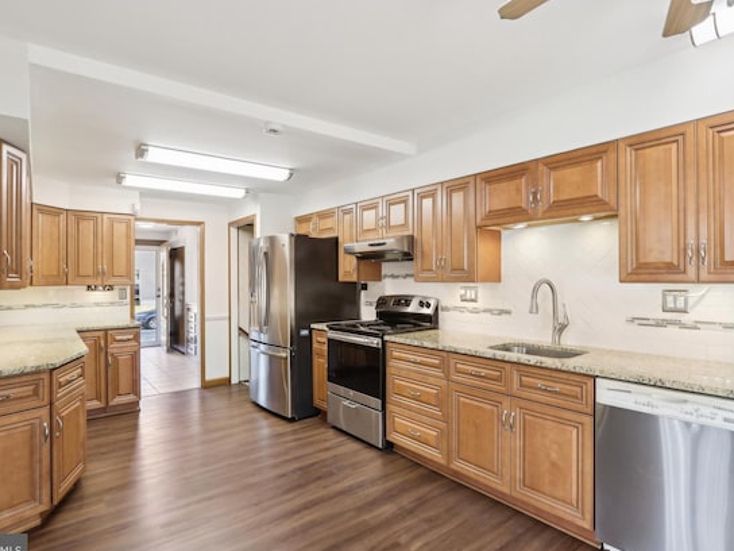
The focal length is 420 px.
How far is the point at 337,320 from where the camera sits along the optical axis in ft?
14.6

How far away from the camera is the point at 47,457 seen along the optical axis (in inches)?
90.9

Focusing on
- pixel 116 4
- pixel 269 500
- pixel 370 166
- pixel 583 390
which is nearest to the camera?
pixel 116 4

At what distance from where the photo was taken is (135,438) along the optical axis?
143 inches

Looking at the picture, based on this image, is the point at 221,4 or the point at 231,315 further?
the point at 231,315

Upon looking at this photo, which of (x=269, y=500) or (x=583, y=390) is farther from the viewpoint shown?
(x=269, y=500)

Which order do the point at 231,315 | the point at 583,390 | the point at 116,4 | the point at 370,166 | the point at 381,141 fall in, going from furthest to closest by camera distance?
1. the point at 231,315
2. the point at 370,166
3. the point at 381,141
4. the point at 583,390
5. the point at 116,4

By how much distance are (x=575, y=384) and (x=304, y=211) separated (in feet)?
12.0

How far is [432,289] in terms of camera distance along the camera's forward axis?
379cm

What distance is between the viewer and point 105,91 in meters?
2.26

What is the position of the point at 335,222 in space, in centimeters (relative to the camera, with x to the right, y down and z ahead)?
(-34, -57, 447)

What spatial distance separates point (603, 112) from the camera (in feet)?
7.86

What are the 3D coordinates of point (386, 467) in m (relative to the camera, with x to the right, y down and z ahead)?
(0.14, 1.41, 3.04)

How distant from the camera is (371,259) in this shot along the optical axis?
4219mm

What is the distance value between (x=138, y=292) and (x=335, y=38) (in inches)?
382

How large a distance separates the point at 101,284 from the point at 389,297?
3.14 metres

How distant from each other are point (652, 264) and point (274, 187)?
3.65 m

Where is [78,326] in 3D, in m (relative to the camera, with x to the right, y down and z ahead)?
(-2.93, 0.52, 4.22)

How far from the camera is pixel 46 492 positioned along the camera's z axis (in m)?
2.29

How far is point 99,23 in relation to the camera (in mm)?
1805

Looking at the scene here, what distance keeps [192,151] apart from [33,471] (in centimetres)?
237

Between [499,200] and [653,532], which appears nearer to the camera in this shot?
[653,532]

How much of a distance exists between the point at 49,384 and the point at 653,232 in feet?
11.1
